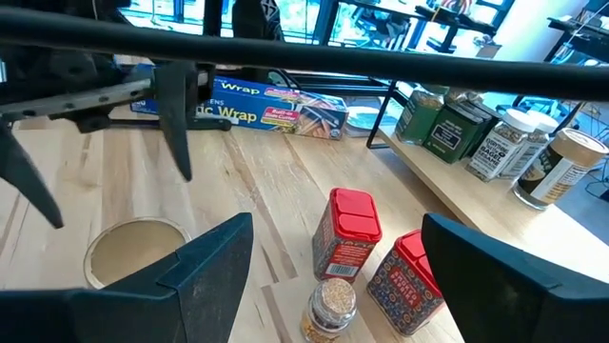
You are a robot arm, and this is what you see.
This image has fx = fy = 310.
Q1. If x runs from the photo's left edge rightward, is the tan-lidded jar at pixel (328, 313)'s x minus the white-lidded jar at pixel (501, 143)'s x positive? Return JSON.
A1. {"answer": "no"}

Q2. If the tan-lidded jar at pixel (328, 313) were shoved sideways into the tan lid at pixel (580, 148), which side of the tan-lidded jar at pixel (328, 313) would take the hit, right or left, as the camera sees it? Return JSON.
A2. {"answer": "right"}

Q3. Reading the image line by line, starting at the top like a page of text, which of the tan lid or the tan-lidded jar at pixel (328, 313) comes later? Return JSON.
A3. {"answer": "the tan-lidded jar"}

Q4. Would the tan lid have to move leftward in the picture to reach its centre? Return JSON.
A4. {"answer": "yes"}

